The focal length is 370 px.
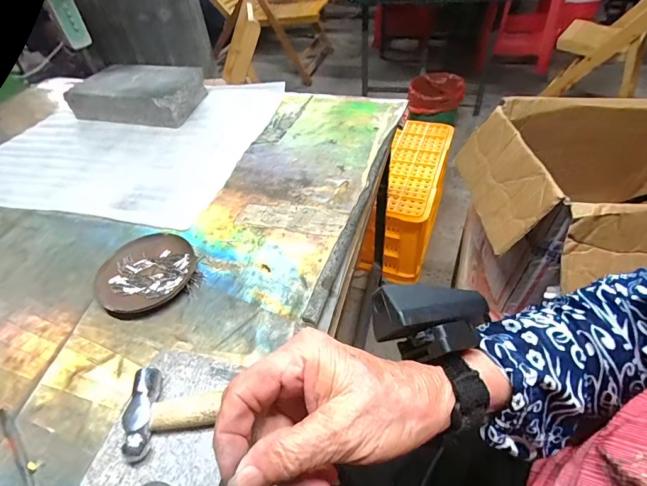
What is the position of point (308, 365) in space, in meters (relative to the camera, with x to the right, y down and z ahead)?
(-0.007, 0.061, 0.183)

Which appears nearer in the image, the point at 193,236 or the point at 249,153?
the point at 193,236

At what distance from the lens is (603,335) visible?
0.811 ft

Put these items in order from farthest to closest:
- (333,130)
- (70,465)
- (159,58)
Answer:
(159,58), (333,130), (70,465)

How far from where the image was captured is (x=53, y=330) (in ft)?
1.304

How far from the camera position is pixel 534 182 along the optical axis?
0.449 meters

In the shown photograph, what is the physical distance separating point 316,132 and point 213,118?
213 mm

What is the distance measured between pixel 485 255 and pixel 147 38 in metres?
1.588

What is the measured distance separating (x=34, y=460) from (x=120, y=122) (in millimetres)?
633

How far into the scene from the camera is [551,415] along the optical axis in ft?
0.781

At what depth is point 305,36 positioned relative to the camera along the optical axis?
256.9 centimetres

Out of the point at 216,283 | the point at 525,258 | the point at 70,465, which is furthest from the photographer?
the point at 525,258

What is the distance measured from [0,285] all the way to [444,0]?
5.347 feet

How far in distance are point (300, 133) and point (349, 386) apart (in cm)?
56.1

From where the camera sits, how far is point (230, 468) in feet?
0.552

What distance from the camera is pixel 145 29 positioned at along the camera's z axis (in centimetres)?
149.2

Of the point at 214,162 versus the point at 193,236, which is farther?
the point at 214,162

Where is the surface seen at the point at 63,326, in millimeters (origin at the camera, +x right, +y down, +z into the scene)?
(-281, 90, 399)

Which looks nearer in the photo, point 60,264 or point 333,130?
point 60,264

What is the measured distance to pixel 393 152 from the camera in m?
1.150

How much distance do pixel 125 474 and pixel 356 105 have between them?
0.658 meters

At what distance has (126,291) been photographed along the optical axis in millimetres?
433

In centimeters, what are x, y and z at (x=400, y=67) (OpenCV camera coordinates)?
(49.6, -112.6, 237.3)
